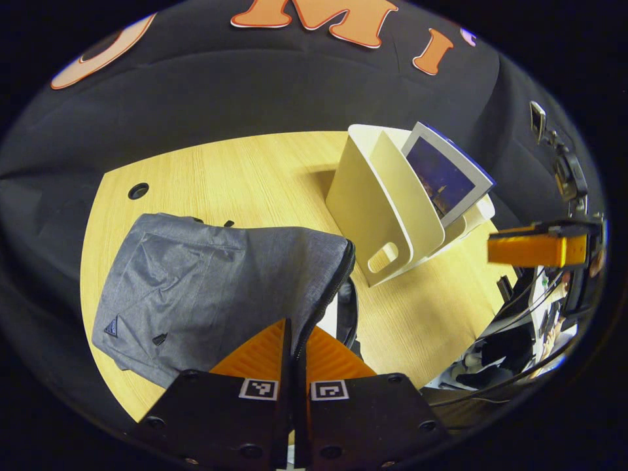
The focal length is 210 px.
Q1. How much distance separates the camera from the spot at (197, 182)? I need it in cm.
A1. 39.6 centimetres

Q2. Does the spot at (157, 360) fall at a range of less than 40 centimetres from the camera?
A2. yes

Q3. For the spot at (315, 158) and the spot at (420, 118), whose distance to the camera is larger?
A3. the spot at (420, 118)

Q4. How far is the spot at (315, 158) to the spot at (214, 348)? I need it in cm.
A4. 51.4 centimetres

